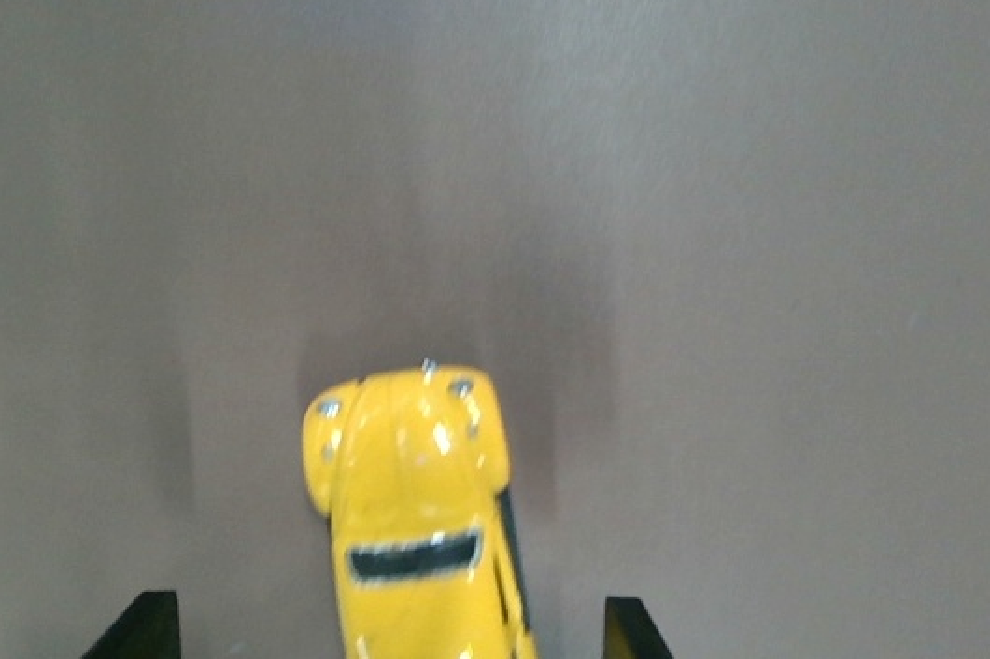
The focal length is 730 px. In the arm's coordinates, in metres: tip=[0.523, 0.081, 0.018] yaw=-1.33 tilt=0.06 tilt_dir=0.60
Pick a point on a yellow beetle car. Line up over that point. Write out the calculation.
Yellow beetle car: at (426, 575)
Where the gripper would land: (397, 611)
Offset right in the image ~ 0.007 m
Offset up in the image ~ 0.013 m
Image right, in the arm's axes = (cos(yaw), sin(yaw)) = (cos(-1.33), sin(-1.33)) = (0.238, -0.971)
Image up, in the arm's axes = (-sin(yaw), cos(yaw)) = (0.971, 0.238)
Move = offset right * image right + offset up * image up = 0.007 * (0.238, -0.971) + 0.013 * (0.971, 0.238) = (0.014, -0.004) m
Target = tip + move = (0.523, 0.081) + (0.014, -0.004) = (0.537, 0.077) m
Length of the move = sqrt(0.014**2 + (-0.004)**2) = 0.015 m
Lined up already (within 0.02 m)? 0.015 < 0.02, so yes
